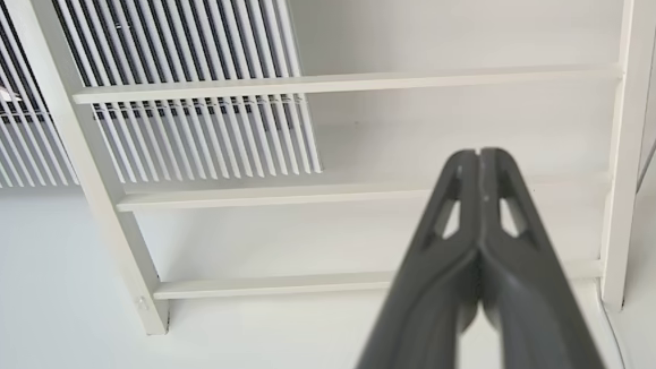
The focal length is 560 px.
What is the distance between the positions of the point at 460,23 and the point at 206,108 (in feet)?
1.53

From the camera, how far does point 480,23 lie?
0.97 metres

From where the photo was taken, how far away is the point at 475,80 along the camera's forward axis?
2.533ft

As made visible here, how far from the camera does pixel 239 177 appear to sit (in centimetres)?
105.8

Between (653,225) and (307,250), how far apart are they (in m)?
0.66

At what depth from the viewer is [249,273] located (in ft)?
3.75

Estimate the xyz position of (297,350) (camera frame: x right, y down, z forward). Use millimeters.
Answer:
(-49, 311, 1125)

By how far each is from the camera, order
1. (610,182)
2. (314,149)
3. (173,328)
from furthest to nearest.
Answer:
1. (173,328)
2. (314,149)
3. (610,182)

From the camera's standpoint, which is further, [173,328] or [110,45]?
[173,328]

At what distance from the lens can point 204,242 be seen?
3.865ft

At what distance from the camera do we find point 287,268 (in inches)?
44.40

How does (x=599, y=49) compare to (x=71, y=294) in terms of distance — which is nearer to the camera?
(x=599, y=49)

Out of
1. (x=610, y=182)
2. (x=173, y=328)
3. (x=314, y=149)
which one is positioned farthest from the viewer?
(x=173, y=328)

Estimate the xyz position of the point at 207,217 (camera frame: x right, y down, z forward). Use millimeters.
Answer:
(-225, 63, 1183)

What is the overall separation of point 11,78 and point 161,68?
372 millimetres

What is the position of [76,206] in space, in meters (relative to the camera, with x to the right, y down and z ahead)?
(-0.505, 0.040, 1.295)

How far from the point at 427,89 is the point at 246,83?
35.6 centimetres

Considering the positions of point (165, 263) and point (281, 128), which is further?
point (165, 263)

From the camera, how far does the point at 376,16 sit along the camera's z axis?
100.6 cm

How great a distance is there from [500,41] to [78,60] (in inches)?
27.60

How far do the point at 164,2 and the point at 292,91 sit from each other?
227 millimetres

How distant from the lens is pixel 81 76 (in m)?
0.94

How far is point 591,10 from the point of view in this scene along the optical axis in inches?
35.76
